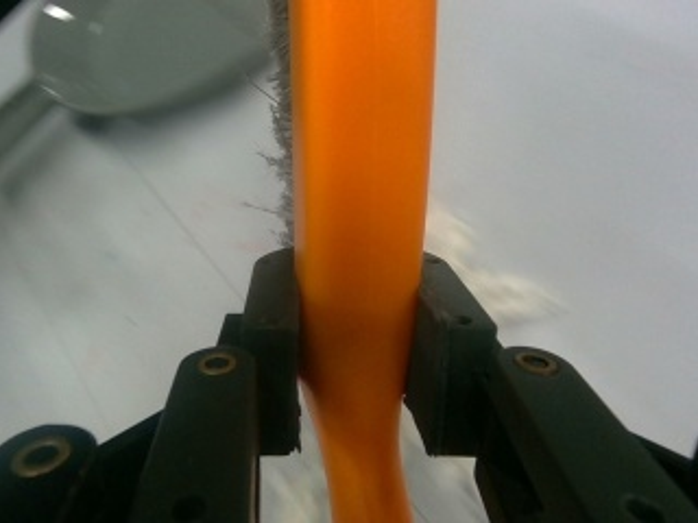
- spatial distance the surface at (666, 153) to the handle @ (365, 219): 18 cm
- the handle @ (365, 219) distance to camera: 8 cm
- d(the surface at (221, 240), the surface at (430, 177)): 11 cm
